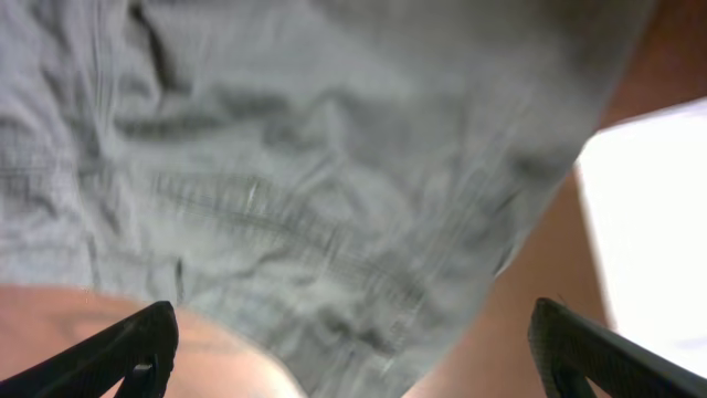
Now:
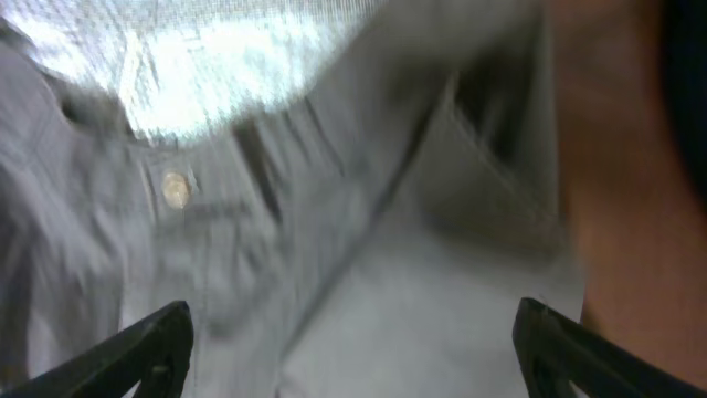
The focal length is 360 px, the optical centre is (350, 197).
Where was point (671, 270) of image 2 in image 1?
out of view
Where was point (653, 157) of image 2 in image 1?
out of view
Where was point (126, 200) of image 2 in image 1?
out of view
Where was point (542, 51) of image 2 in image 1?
out of view
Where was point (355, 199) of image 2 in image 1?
out of view
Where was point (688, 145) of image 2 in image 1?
out of view
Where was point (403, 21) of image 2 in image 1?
out of view
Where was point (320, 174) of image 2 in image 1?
out of view
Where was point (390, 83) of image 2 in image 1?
out of view
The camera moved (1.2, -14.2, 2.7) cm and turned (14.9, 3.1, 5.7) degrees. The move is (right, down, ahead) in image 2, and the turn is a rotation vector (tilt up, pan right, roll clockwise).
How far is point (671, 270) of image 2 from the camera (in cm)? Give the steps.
Match in image 1: out of view, so can't triangulate
Depth by eye: about 16.4 cm
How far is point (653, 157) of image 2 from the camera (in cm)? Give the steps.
Match in image 1: out of view, so can't triangulate
Depth by eye: about 16.4 cm
